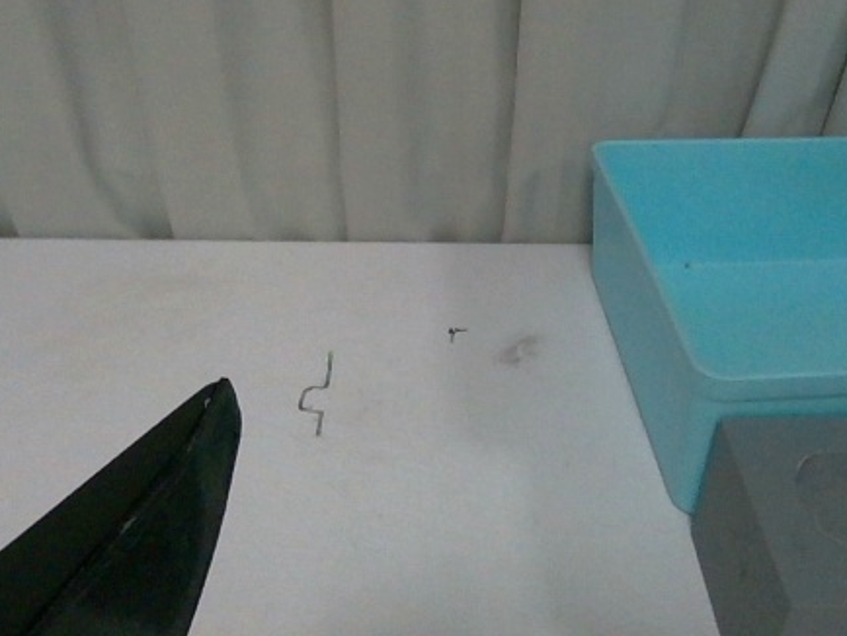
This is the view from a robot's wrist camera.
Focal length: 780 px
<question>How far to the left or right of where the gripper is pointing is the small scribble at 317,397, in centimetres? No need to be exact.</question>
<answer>10 centimetres left.</answer>
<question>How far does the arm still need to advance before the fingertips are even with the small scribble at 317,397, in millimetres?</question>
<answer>Approximately 276 millimetres.</answer>
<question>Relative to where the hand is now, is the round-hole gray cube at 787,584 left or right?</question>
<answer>Right.</answer>
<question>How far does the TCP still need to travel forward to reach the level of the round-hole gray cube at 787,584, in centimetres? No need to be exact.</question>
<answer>Approximately 10 centimetres.</answer>
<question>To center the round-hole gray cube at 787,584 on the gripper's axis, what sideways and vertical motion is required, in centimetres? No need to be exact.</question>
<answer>10 centimetres right; 18 centimetres down.</answer>
